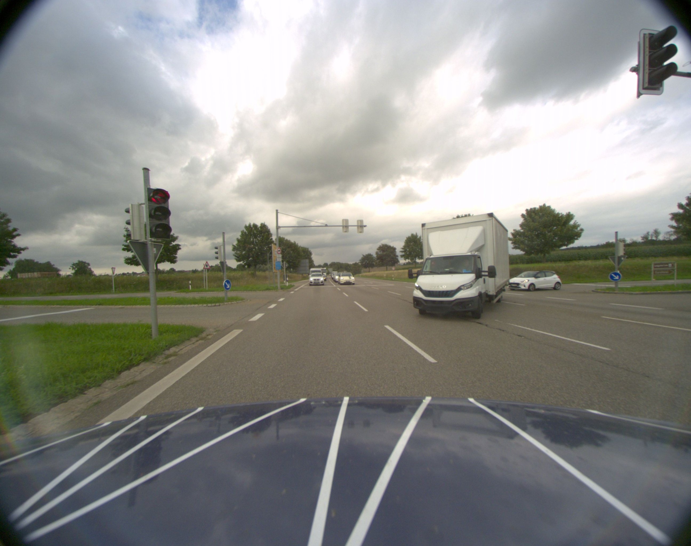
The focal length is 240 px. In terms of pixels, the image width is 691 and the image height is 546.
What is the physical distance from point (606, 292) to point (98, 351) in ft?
78.3

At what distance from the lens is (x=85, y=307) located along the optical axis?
40.6 feet

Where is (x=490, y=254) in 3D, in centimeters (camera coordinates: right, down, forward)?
(528, -80, 896)

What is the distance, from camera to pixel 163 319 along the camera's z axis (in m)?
9.32

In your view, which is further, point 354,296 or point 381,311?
point 354,296

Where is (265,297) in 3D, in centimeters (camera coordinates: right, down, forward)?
(-572, 151, 1713)

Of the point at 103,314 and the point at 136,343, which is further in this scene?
the point at 103,314

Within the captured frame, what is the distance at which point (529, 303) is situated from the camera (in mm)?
11778

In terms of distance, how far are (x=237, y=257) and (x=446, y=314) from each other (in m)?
45.3

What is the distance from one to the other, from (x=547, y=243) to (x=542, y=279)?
81.7 ft

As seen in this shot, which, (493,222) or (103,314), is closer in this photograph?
(493,222)

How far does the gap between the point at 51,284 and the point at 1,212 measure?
9828mm

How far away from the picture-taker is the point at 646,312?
9057mm

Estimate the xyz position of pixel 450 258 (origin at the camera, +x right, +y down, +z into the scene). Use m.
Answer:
(3.87, -0.63, 9.03)

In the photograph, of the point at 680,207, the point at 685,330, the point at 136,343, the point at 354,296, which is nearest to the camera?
the point at 136,343

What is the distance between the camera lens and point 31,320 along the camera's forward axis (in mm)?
9519

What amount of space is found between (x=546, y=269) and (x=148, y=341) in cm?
3670

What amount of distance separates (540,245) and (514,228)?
448 centimetres

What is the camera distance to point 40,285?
85.2 feet

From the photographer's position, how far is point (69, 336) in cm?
580

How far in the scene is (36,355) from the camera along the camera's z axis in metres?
4.41

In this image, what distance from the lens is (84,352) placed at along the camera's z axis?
15.2 ft

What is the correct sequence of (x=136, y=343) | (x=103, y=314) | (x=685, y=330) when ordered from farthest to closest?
(x=103, y=314) > (x=685, y=330) > (x=136, y=343)
